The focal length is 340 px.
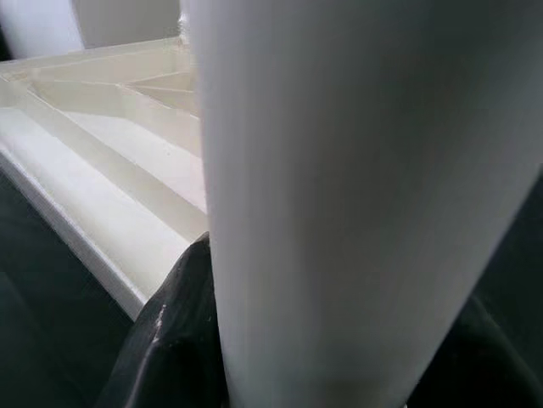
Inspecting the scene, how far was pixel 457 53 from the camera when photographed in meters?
0.038

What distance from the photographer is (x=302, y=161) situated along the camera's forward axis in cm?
4.6

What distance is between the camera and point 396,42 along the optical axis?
0.038 meters

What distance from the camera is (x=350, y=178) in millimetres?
46

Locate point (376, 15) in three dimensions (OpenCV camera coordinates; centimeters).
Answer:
(1.1, -2.0, 3.7)

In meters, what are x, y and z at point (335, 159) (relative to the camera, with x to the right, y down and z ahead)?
(0.008, -0.006, 0.045)

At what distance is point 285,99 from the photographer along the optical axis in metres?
0.043

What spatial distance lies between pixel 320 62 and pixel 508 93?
0.075 feet

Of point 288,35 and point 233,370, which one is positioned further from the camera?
point 233,370

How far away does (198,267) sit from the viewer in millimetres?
65

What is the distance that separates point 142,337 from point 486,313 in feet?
0.194

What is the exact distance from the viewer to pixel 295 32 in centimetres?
3.9

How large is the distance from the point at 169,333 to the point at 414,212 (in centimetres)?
4.2

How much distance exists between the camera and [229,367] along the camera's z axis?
6.0cm

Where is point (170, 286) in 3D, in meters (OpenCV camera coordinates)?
(-0.019, 0.015, 0.062)

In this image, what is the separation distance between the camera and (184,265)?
66 millimetres

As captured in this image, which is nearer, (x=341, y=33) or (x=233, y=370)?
(x=341, y=33)

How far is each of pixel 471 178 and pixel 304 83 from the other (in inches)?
1.05
